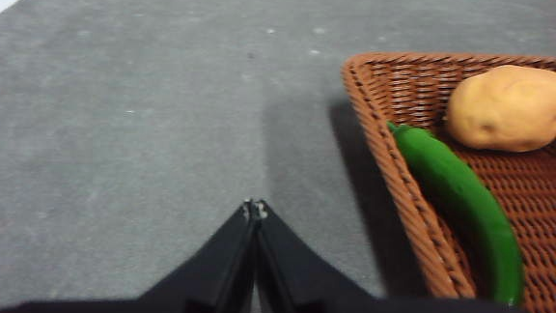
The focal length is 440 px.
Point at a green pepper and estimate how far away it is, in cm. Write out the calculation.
Position in the image: (459, 198)
Opposite edges: (446, 218), (491, 193)
Size in the image = √((491 − 446)² + (218 − 193)²) = 51 px
Real size ≈ 3.0 cm
Depth = focal length × real size / size in the image = 440 × 3.0 / 51 = 25.9 cm
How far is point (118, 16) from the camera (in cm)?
60.7
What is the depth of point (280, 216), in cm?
29.6
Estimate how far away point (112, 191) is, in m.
0.310
